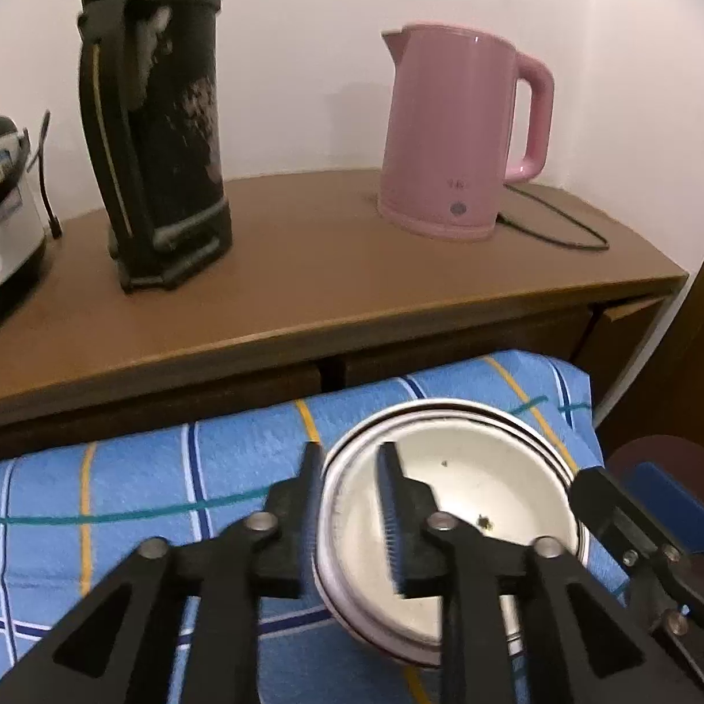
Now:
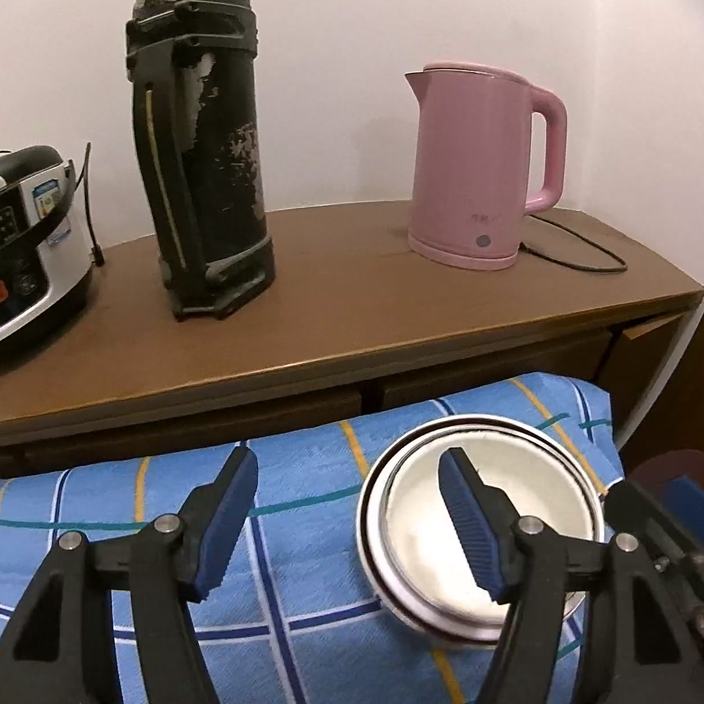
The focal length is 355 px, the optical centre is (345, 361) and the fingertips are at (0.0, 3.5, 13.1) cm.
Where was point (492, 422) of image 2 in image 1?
[464, 408]
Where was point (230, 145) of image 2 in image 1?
[183, 102]
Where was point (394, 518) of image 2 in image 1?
[348, 520]
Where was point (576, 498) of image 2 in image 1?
[556, 492]
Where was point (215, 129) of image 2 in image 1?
[169, 87]
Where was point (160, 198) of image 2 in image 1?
[104, 161]
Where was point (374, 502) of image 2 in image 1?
[326, 497]
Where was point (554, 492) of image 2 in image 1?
[531, 486]
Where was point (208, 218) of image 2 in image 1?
[157, 181]
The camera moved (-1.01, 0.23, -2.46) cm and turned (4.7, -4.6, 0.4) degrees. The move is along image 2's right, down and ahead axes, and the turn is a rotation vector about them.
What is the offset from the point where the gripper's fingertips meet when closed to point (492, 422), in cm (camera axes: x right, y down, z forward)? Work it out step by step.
Match in image 1: (464, 408)
Lens distortion: too large to triangulate
Depth ≈ 18.6 cm
Right of the camera ≈ 8.3 cm
Down from the camera ≈ 3.4 cm
Offset = (right, down, depth) − fingertips = (8.3, 3.4, 18.6) − (0.0, 3.5, 13.1) = (8.3, -0.1, 5.5) cm
Is that point where the fingertips would close? no
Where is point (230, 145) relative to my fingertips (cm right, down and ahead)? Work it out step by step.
Match in image 1: (183, 102)
Lens distortion: too large to triangulate
Depth ≈ 22.9 cm
Right of the camera ≈ -9.0 cm
Down from the camera ≈ -16.9 cm
Offset = (right, down, depth) − fingertips = (-9.0, -16.9, 22.9) − (0.0, 3.5, 13.1) = (-9.0, -20.4, 9.8) cm
Is that point where the fingertips would close? no
